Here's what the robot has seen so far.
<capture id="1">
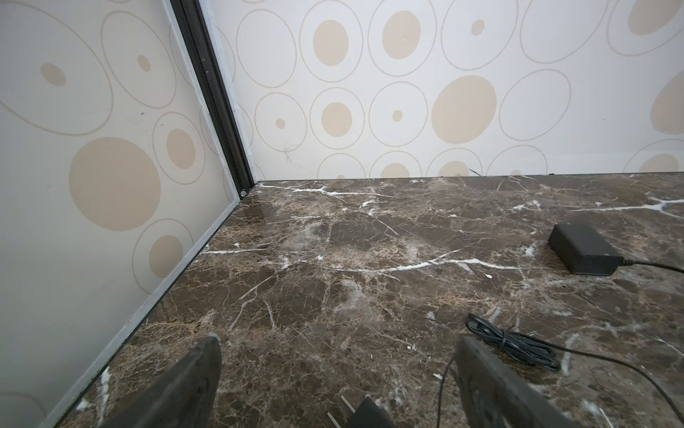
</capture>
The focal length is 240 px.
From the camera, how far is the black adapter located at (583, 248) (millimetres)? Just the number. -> 238
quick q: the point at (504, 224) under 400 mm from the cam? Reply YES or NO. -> YES
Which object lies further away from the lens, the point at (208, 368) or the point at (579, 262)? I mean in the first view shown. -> point at (579, 262)
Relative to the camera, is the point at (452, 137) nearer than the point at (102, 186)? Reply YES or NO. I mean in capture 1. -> NO
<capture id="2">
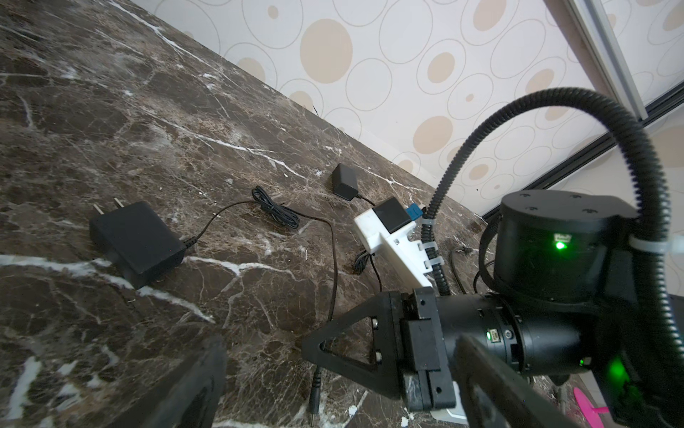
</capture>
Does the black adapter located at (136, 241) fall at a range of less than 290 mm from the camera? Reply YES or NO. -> YES
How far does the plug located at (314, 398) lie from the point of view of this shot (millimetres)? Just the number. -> 197
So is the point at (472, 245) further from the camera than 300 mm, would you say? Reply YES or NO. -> YES
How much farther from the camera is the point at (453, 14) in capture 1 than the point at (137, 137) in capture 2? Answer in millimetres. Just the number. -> 112
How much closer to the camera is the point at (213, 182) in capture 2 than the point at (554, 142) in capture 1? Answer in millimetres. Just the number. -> 160
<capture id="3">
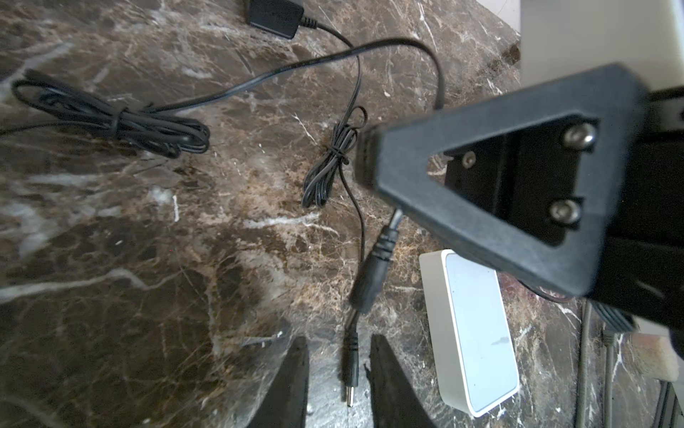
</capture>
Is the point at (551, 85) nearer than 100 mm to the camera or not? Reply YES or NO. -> YES
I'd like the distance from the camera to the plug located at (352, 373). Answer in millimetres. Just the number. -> 141
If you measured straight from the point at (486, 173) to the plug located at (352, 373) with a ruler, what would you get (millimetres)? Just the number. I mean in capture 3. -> 124
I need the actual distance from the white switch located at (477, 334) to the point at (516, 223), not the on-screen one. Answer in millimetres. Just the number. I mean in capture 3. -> 127
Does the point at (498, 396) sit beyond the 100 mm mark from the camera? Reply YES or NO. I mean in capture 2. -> NO
